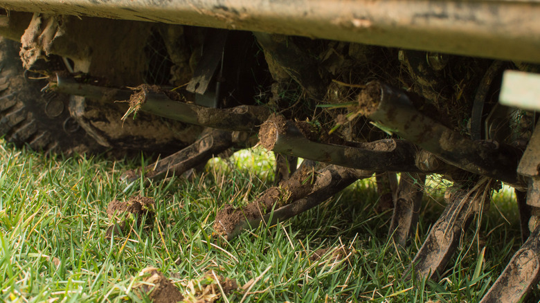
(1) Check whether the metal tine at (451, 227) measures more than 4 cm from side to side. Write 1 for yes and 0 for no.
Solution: 0
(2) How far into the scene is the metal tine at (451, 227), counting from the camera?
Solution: Roughly 21 in.
